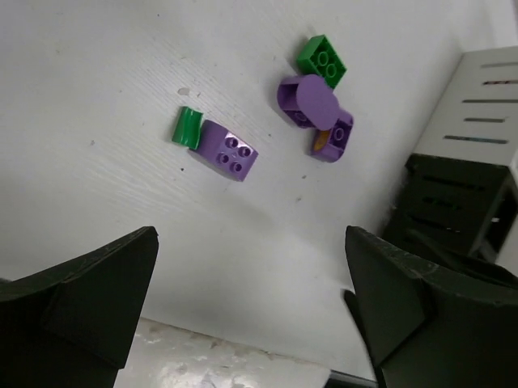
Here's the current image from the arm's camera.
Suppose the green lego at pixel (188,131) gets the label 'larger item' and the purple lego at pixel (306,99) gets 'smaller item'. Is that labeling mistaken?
yes
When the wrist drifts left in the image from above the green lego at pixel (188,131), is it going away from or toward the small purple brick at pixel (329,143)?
away from
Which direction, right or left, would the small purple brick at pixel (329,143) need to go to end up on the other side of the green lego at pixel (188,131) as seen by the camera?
left
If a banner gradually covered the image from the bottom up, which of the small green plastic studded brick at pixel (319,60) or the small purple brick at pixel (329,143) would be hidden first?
the small purple brick
